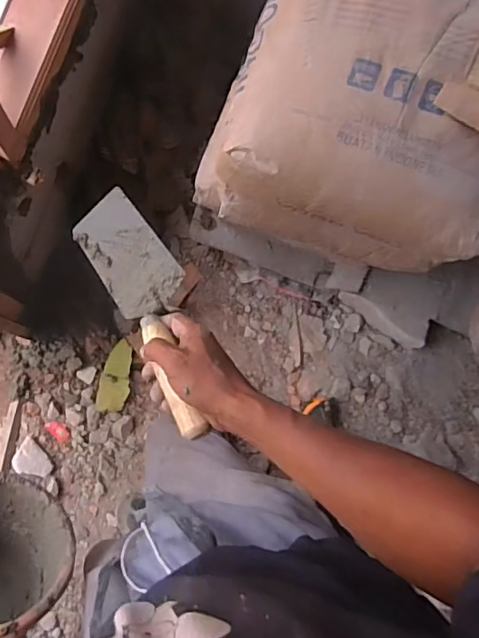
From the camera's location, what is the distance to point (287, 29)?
0.71 metres

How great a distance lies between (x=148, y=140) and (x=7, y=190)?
0.55 meters

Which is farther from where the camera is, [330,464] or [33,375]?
[33,375]

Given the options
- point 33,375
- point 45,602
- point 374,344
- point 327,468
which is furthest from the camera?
point 374,344

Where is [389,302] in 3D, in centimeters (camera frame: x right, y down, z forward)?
(34.6, -4.1, 138.9)

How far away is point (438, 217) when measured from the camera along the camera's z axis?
28.73 inches

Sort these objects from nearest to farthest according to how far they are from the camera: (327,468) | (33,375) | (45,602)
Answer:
(327,468)
(45,602)
(33,375)

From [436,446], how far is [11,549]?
1115mm

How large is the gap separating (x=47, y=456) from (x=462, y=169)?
43.75 inches

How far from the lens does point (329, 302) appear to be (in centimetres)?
144.8

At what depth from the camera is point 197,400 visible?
496 millimetres

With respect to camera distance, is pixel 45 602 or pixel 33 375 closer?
pixel 45 602

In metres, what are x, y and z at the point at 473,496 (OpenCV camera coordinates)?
(0.163, 0.129, 0.424)

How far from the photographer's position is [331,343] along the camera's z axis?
4.799ft

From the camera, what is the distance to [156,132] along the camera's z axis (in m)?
1.37

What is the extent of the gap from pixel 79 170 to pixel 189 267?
376mm

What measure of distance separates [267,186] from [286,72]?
14.0cm

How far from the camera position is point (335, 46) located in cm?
68.9

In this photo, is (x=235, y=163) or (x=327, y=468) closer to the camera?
(x=327, y=468)

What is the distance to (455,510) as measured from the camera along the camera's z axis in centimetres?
41.5

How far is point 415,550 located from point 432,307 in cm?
105.3

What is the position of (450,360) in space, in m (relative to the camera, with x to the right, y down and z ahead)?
(0.527, 0.110, 1.514)

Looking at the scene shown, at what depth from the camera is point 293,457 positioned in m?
0.48
